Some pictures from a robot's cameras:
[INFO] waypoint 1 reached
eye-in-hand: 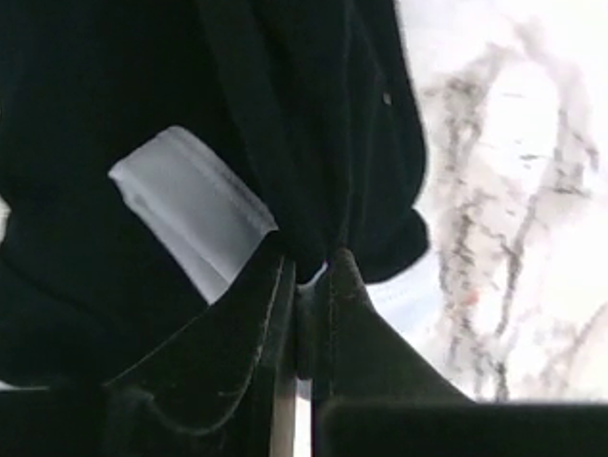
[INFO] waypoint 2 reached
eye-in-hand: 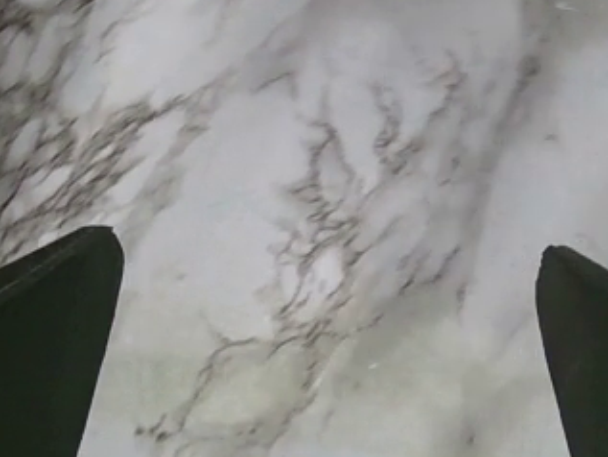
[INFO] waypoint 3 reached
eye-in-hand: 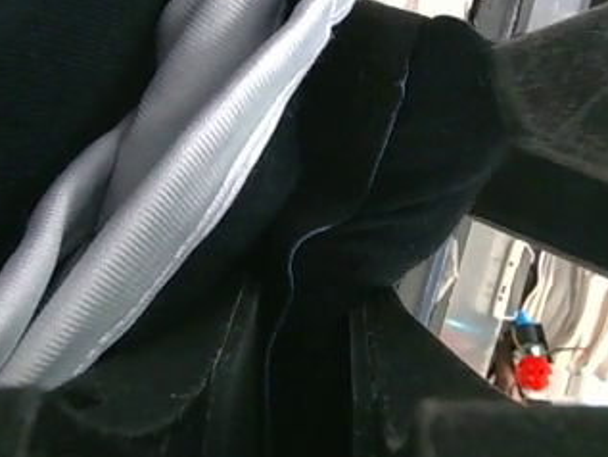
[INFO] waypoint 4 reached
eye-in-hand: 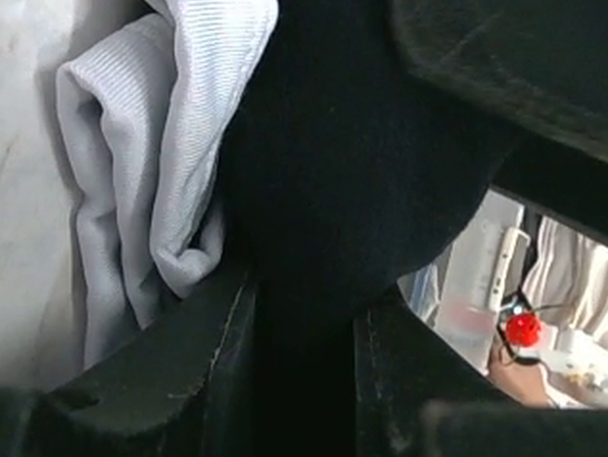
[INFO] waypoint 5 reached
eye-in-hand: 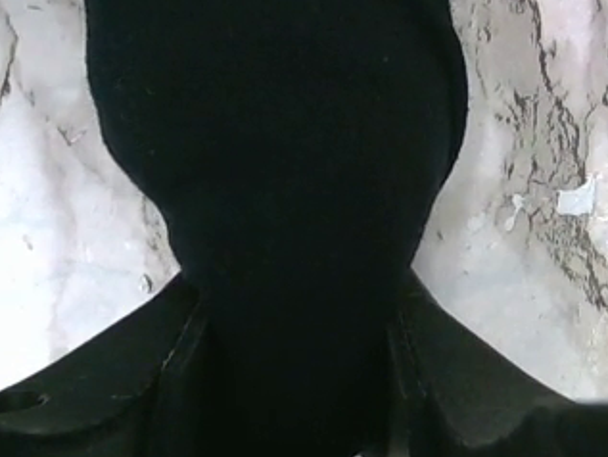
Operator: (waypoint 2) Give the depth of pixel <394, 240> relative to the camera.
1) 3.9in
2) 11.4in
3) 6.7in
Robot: 2
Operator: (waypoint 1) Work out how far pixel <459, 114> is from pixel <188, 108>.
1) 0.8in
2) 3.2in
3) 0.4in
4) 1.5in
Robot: 2
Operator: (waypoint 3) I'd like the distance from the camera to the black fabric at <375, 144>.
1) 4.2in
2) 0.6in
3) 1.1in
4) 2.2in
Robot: 1
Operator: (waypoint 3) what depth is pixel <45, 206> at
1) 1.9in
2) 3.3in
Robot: 2
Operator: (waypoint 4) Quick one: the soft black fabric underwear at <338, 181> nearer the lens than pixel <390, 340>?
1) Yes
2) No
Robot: 2
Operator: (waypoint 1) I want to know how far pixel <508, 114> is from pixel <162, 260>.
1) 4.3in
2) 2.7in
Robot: 1
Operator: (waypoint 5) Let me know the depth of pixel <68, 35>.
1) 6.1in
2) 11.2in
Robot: 1
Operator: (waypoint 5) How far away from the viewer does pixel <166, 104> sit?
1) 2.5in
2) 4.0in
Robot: 2
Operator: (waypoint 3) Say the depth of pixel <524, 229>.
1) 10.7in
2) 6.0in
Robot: 2
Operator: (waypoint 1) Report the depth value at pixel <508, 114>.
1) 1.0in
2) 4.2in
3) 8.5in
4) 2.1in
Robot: 3
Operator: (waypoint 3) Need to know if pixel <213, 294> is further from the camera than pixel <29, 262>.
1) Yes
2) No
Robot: 1
